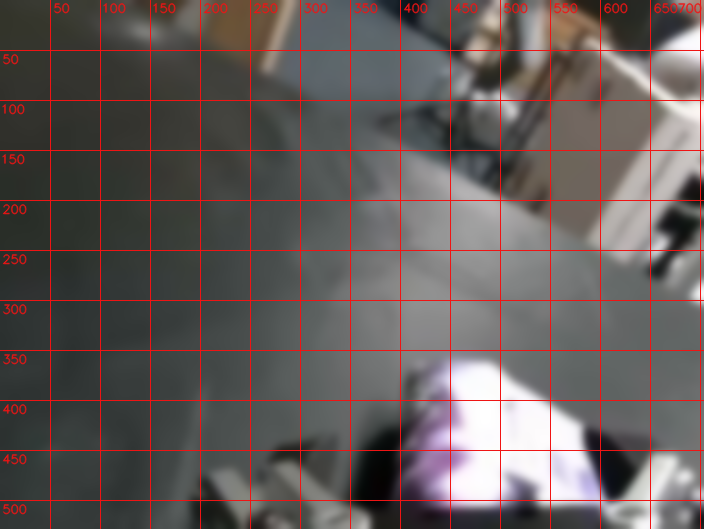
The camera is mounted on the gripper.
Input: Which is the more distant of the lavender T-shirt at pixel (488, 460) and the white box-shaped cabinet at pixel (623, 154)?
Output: The white box-shaped cabinet lies farther out.
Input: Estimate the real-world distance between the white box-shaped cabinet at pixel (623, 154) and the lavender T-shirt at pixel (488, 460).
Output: Approximately 120.7 centimetres.
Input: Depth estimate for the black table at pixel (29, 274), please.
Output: Estimated at 27.0 centimetres.
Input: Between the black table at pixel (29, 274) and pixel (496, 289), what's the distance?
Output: Just about 27.6 centimetres.
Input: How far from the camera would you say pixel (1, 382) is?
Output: It's 22.4 centimetres away.
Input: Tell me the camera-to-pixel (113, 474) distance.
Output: Around 21.2 centimetres.
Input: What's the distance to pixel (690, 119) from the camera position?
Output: That's 118.8 centimetres.
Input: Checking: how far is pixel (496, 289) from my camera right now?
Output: About 43.9 centimetres.
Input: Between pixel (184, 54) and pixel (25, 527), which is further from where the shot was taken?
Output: Probably pixel (184, 54).
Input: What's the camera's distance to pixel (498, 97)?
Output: Estimated at 373.9 centimetres.
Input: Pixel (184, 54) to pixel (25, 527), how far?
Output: It comes to 41.9 centimetres.
